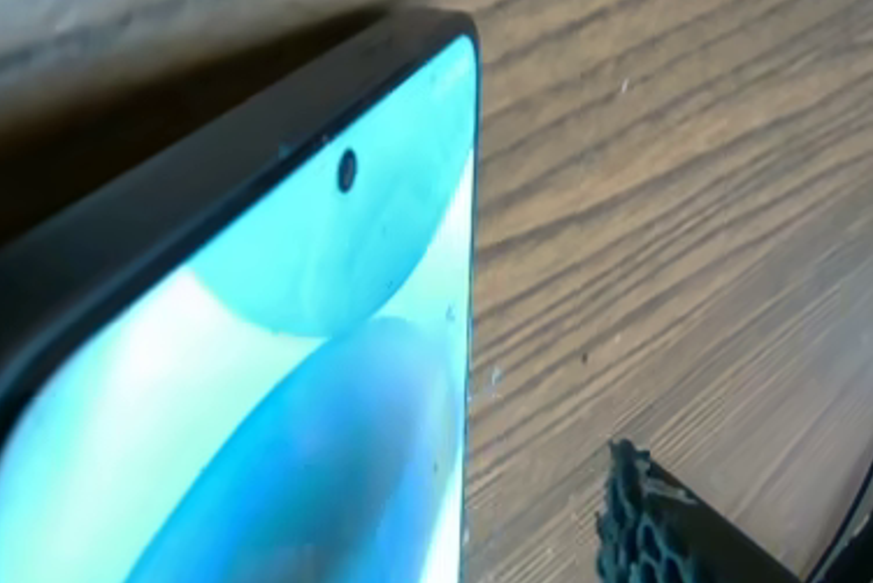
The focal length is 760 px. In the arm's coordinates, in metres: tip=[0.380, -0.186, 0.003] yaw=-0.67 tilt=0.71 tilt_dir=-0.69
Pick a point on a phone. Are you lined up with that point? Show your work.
Phone: at (145, 456)
Where the gripper would land if it went straight down: (417, 484)
Error right in the image ≈ -0.035 m
Error up in the image ≈ 0.034 m
Image right, in the arm's axes = (cos(yaw), sin(yaw)) = (cos(-0.67), sin(-0.67)) = (0.784, -0.621)
Image up, in the arm's axes = (-sin(yaw), cos(yaw)) = (0.621, 0.784)
Move = error right × image right + error up × image up = -0.035 × (0.784, -0.621) + 0.034 × (0.621, 0.784) = (-0.006, 0.048) m
Goal = tip + move = (0.380, -0.186) + (-0.006, 0.048) = (0.374, -0.138) m
Length of the move = √((-0.006)² + 0.048²) = 0.048 m
Lined up (within 0.02 m)? 0.048 ≥ 0.02, so no
